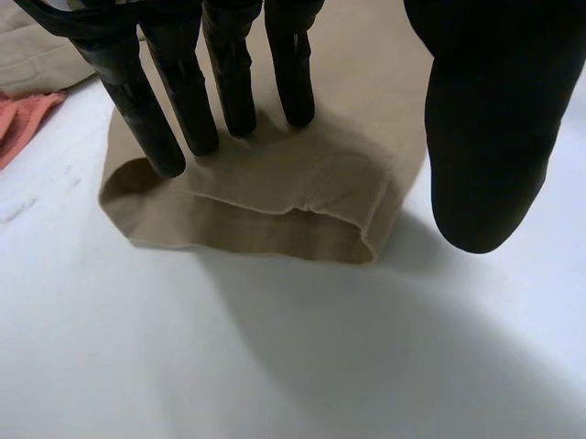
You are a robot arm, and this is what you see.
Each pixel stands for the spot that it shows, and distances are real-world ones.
<question>Tell me how far it is between the spot at pixel column 182, row 306 and the spot at pixel column 377, row 347. Reply in plain English.</question>
<answer>The vector from the spot at pixel column 182, row 306 to the spot at pixel column 377, row 347 has a length of 0.087 m.</answer>
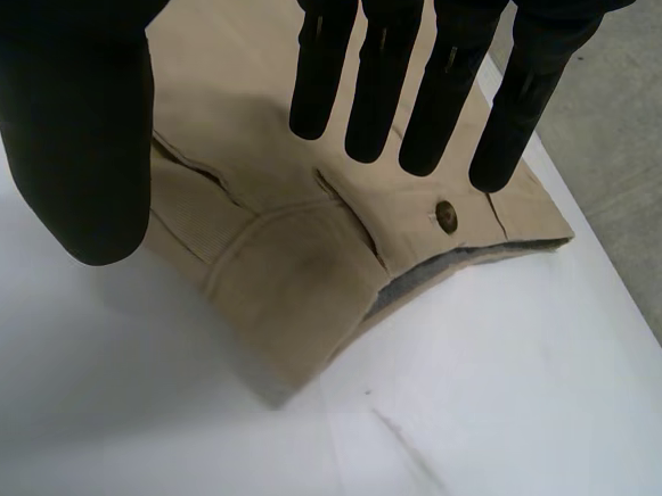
<question>Tell me how far it is between the spot at pixel column 642, row 370 and the spot at pixel column 115, row 463. Reply in plain English.</question>
<answer>The vector from the spot at pixel column 642, row 370 to the spot at pixel column 115, row 463 has a length of 0.467 m.</answer>
